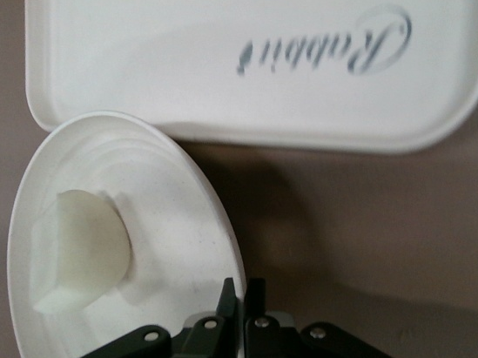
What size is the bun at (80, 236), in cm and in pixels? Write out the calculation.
True size ≈ 5.8 cm
Opposite edges: (80, 191), (80, 308)
Size in pixels = 308 - 191 = 117 px
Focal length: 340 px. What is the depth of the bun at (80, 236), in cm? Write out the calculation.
Distance = focal length × true size / size in pixels = 340 × 5.8 / 117 = 16.9 cm
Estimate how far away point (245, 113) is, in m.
0.18
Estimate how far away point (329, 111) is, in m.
0.16
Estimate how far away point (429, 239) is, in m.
0.15
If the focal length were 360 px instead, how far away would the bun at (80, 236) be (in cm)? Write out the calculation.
Distance = focal length × true size / size in pixels = 360 × 5.8 / 117 = 17.8 cm
